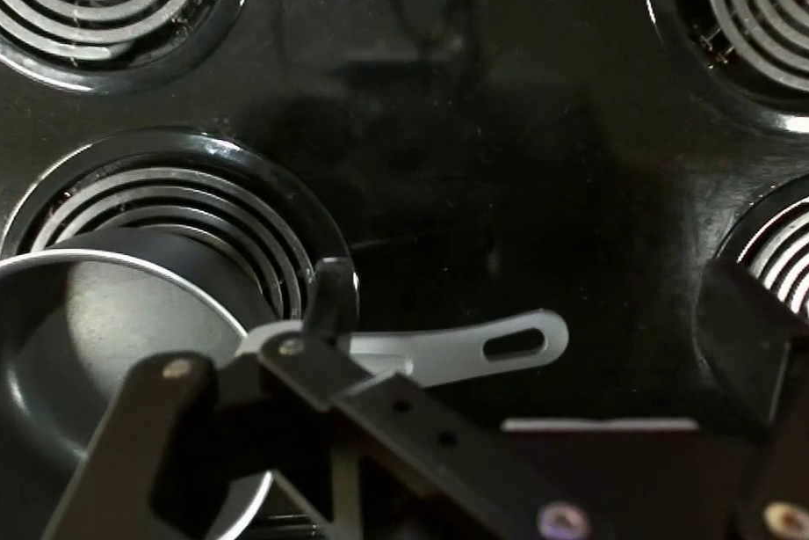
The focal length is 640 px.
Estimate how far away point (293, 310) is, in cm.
41.9
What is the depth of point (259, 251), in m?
0.408
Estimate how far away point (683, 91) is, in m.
0.413
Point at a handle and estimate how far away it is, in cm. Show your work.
Location: (437, 356)
Edge pixels: (457, 328), (463, 379)
Apparent size = √((463 - 457)² + (379 - 328)²) = 51 px
True size ≈ 2.7 cm
Depth = focal length × true size / apparent size = 640 × 2.7 / 51 = 33.9 cm
